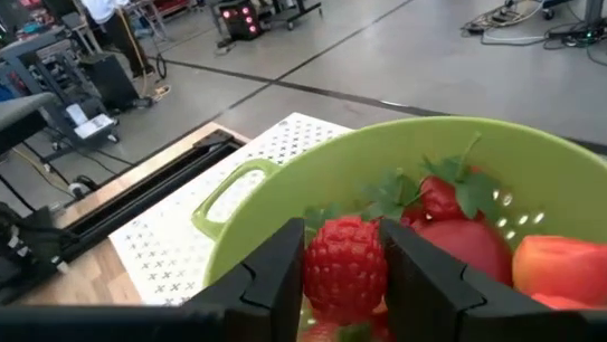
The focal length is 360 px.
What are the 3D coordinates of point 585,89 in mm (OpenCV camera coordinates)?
(1500, -431, 1900)

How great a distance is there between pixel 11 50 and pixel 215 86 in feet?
5.475

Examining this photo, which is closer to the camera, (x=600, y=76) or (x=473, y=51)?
(x=600, y=76)

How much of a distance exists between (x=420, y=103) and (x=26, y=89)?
11.215ft

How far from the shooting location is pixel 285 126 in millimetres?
376

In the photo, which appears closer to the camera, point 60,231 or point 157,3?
point 60,231

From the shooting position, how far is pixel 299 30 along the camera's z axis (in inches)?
172.59

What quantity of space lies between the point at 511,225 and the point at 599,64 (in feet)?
8.427

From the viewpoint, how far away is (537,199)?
146 millimetres

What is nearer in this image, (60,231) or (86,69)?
(60,231)

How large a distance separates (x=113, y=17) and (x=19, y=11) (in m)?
1.018

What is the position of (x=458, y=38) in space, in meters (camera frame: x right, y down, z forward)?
(1.253, -1.068, 2.899)

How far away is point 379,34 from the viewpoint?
3489 millimetres

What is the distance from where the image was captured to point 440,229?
0.476 ft

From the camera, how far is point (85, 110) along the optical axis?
3423 mm

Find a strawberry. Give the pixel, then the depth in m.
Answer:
(343, 264), 0.090 m

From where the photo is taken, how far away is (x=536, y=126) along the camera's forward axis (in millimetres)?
1778

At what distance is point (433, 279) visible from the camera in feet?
0.224
